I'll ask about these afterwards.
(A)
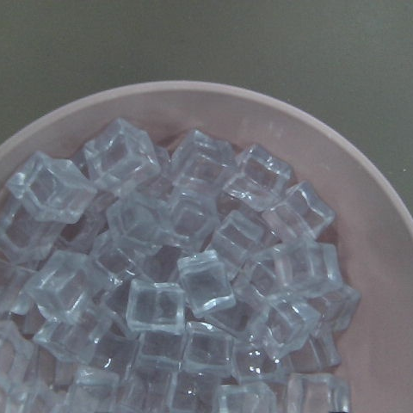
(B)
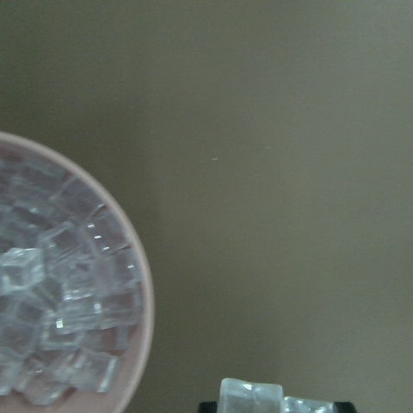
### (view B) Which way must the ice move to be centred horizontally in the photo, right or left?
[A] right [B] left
A

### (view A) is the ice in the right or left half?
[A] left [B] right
A

